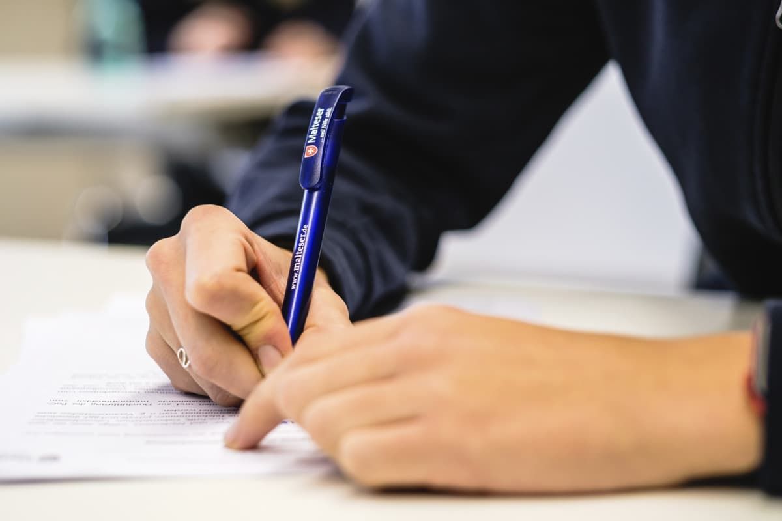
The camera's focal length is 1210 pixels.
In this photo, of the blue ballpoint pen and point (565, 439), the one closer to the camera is point (565, 439).
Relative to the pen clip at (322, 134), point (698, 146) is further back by 6 in.
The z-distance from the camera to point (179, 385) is 19 in.
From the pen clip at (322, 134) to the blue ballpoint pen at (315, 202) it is 1 in.
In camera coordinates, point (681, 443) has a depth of 15 in.
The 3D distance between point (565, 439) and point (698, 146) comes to 11 in.
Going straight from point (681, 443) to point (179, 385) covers 8 in.
